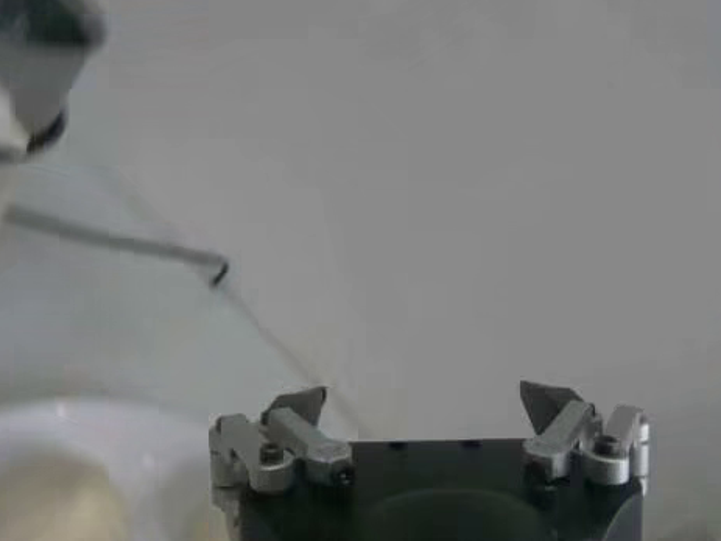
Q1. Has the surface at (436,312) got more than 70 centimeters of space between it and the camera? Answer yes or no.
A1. no

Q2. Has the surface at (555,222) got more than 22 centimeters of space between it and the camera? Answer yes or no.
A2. yes

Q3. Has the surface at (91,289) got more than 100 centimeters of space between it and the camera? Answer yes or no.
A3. no

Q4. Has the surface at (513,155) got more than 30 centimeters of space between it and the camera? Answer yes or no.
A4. yes

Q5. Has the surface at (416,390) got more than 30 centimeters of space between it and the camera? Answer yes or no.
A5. yes

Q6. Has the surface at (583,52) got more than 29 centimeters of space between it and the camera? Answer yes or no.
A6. yes

